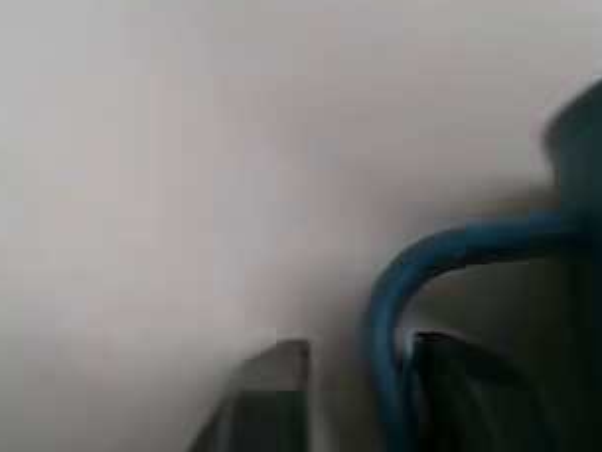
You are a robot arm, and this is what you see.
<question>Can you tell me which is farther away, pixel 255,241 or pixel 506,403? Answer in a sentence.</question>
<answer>Pixel 255,241 is the more distant one.</answer>
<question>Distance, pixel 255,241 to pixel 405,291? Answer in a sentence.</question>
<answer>They're about 2.7 centimetres apart.</answer>
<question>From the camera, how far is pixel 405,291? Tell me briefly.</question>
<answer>9.0 centimetres, roughly.</answer>
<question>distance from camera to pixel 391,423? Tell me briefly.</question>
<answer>About 8.5 centimetres.</answer>
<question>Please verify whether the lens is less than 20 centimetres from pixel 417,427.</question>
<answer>yes</answer>
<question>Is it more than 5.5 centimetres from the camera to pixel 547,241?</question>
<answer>yes</answer>
